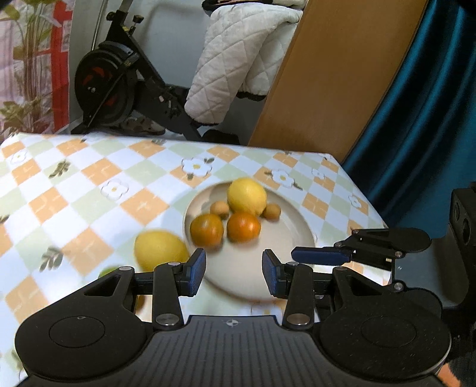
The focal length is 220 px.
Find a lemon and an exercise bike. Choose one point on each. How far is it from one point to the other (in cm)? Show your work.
Lemon: pixel (247, 194), depth: about 31.0 cm
Exercise bike: pixel (119, 80), depth: about 88.7 cm
Difference in the image plane: about 83.1 cm
Depth difference = 88.7 - 31.0 = 57.7 cm
Total distance = sqrt(difference in the image plane^2 + depth difference^2) = sqrt(83.1^2 + 57.7^2) = 101.2 cm
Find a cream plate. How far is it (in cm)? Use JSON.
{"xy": [302, 225], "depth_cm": 34.4}
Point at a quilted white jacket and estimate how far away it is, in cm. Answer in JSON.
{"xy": [234, 60], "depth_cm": 61.9}
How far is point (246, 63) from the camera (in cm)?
62.8
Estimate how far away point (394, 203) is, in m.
0.578
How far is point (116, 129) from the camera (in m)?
1.160
